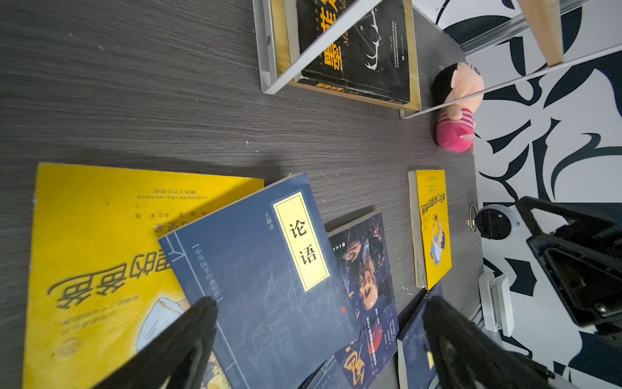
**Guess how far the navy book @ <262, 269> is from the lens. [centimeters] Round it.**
It's about 20 cm away.

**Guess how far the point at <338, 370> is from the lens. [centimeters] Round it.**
It's about 25 cm away.

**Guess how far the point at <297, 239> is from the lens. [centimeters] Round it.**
It's about 22 cm away.

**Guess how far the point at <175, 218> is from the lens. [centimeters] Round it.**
It's about 17 cm away.

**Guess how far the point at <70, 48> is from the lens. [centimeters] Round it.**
It's about 15 cm away.

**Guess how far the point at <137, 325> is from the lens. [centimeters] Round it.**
It's about 15 cm away.

